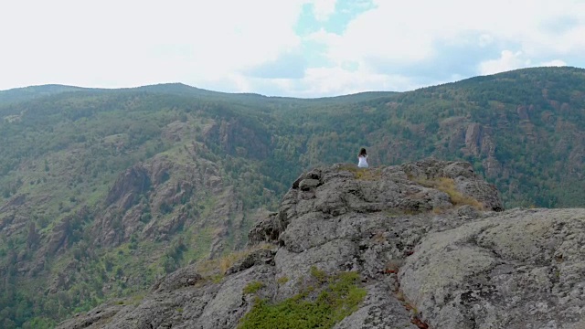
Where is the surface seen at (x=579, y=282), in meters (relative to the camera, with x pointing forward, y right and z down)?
(8.42, 6.13, 2.53)

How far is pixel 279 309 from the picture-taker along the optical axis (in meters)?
11.5

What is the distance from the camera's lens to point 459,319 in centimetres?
917

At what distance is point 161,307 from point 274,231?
22.1 feet

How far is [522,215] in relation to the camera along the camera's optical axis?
12.4 m

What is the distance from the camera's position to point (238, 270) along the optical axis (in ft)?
50.7

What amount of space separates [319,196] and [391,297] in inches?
306

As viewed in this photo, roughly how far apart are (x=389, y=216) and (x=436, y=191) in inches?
132

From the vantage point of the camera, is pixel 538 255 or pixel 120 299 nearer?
pixel 538 255

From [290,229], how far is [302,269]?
300 centimetres

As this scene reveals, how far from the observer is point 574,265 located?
8891 mm

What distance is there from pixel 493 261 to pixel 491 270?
0.33 m

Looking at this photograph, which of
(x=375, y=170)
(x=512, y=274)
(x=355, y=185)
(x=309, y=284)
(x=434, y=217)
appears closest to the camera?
(x=512, y=274)

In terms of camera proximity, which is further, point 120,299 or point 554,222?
point 120,299

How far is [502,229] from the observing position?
1141cm

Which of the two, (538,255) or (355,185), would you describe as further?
(355,185)

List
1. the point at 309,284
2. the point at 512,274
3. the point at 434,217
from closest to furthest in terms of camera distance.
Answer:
1. the point at 512,274
2. the point at 309,284
3. the point at 434,217

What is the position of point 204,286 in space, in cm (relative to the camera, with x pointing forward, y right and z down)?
(1541, -345, 478)

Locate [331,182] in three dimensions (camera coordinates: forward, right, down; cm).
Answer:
(1942, 192, 88)

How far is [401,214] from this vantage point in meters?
15.9

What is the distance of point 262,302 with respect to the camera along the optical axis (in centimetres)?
1195

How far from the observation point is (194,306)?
13633mm

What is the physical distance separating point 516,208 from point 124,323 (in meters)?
14.1
